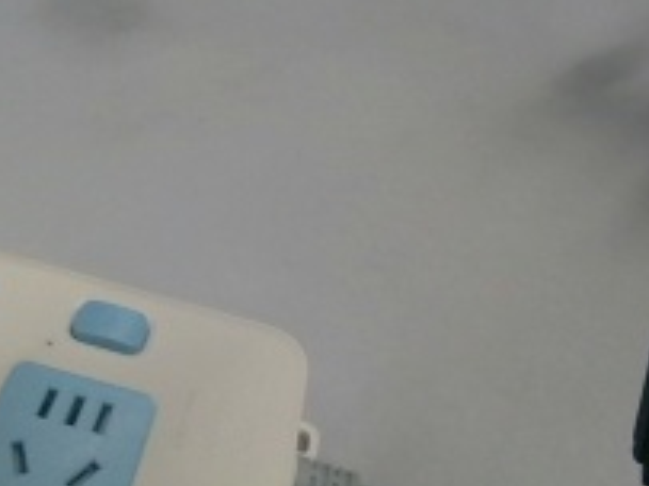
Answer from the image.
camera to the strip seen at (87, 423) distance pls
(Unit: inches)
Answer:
~5.8 inches
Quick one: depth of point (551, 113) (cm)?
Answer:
~36.8 centimetres
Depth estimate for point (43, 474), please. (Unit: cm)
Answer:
~13.7 centimetres
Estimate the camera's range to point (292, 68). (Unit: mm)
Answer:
~336 millimetres
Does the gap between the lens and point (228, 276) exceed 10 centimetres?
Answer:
Yep
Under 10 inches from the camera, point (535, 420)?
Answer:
Yep
